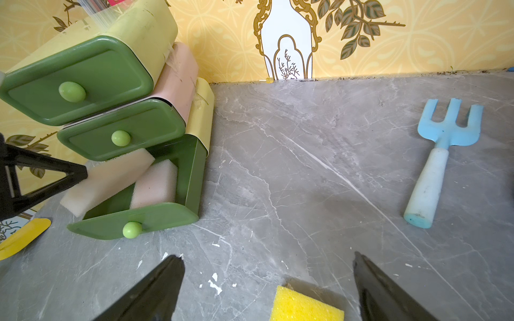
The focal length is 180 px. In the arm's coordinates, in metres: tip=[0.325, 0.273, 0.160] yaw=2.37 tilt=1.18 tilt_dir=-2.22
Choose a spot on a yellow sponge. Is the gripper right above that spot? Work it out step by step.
Yellow sponge: pixel (295, 306)
Going straight down, the gripper lands at: (297, 295)
Gap right in the picture ≈ -0.004 m
Gap up in the picture ≈ -0.009 m
Picture right, in the arm's axes = (cos(yaw), sin(yaw)) = (cos(2.37), sin(2.37)) = (-0.717, 0.697)
Picture up, in the arm's axes = (-sin(yaw), cos(yaw)) = (-0.697, -0.717)
Move = gap right × picture right + gap up × picture up = -0.004 × (-0.717, 0.697) + (-0.009) × (-0.697, -0.717) = (0.009, 0.004) m
New position = tip + move = (0.325, 0.273) + (0.009, 0.004) = (0.334, 0.277) m
Distance to move = √(0.009² + 0.004²) = 0.010 m
Lined up (within 0.02 m)? 0.010 < 0.02, so yes
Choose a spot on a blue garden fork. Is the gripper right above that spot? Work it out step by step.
Blue garden fork: pixel (445, 133)
Going straight down, the gripper lands at: (297, 295)
Gap right in the picture ≈ 0.221 m
Gap up in the picture ≈ 0.166 m
Picture right, in the arm's axes = (cos(yaw), sin(yaw)) = (cos(2.37), sin(2.37)) = (-0.717, 0.697)
Picture up, in the arm's axes = (-sin(yaw), cos(yaw)) = (-0.697, -0.717)
Move = gap right × picture right + gap up × picture up = 0.221 × (-0.717, 0.697) + 0.166 × (-0.697, -0.717) = (-0.274, 0.035) m
New position = tip + move = (0.325, 0.273) + (-0.274, 0.035) = (0.051, 0.308) m
Distance to move = √((-0.274)² + 0.035²) = 0.276 m
Lined up (within 0.02 m)? 0.276 ≥ 0.02, so no
